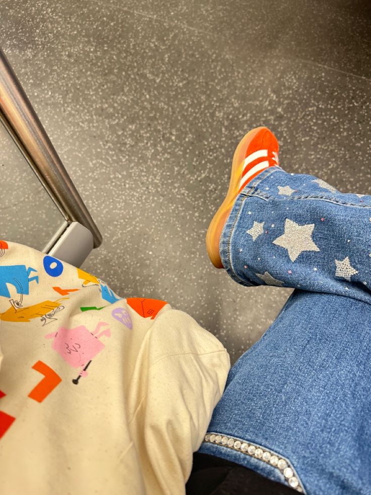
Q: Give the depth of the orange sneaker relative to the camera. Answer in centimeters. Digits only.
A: 96.1
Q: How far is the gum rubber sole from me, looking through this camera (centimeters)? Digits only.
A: 96.1
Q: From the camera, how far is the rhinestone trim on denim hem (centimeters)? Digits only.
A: 53.5
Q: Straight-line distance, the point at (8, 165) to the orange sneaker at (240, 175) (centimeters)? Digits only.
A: 40.2
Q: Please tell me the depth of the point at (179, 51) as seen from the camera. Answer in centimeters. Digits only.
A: 125.3
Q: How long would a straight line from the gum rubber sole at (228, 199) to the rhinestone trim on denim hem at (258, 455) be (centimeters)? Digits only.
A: 51.7
